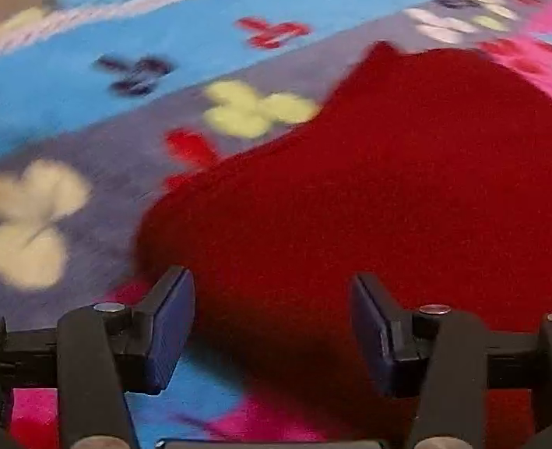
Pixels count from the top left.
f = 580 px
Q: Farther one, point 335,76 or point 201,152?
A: point 335,76
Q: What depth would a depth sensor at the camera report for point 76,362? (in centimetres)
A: around 8.0 cm
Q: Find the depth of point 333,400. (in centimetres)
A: around 19.8 cm
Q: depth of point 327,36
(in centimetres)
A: around 45.5 cm
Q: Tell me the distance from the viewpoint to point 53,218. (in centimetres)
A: around 25.3 cm
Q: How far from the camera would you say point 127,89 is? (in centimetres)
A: around 34.0 cm
